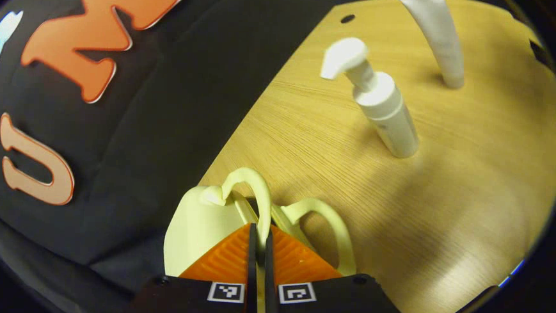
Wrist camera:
How much distance separates the camera from the pale yellow suitcase at x=198, y=222, in mm? roughly 208 millimeters
Can you tell me which is farther away, the surface at x=123, y=243 or the surface at x=242, y=243? the surface at x=123, y=243
What is the true 3D distance from the pale yellow suitcase at x=198, y=222 to the surface at x=123, y=243, in mm? roughly 691 millimeters
